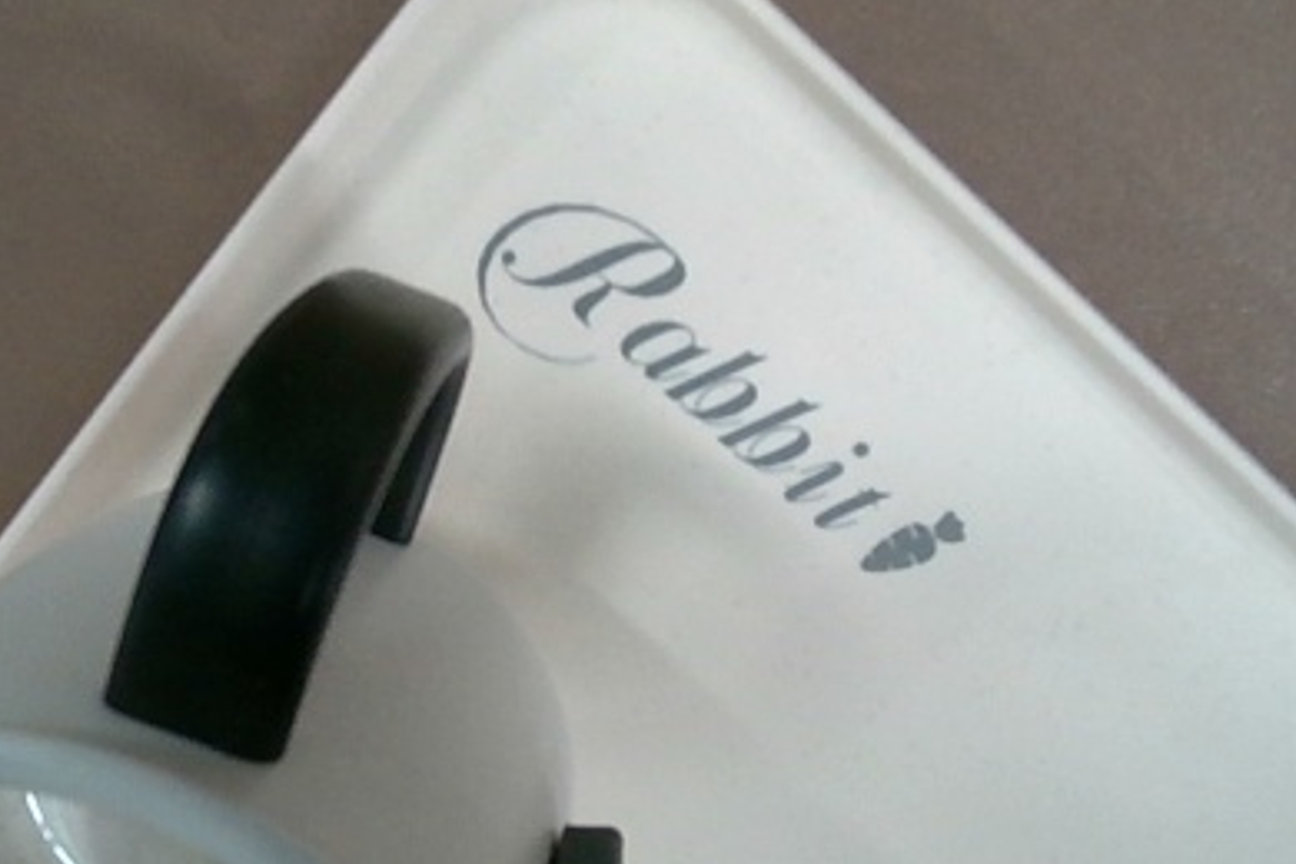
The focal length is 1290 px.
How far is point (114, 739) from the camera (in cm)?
10.3
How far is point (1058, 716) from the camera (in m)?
0.214
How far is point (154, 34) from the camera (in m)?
0.197
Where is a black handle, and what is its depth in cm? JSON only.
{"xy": [327, 427], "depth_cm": 10.7}
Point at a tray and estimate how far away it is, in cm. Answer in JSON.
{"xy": [991, 719], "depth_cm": 21.5}
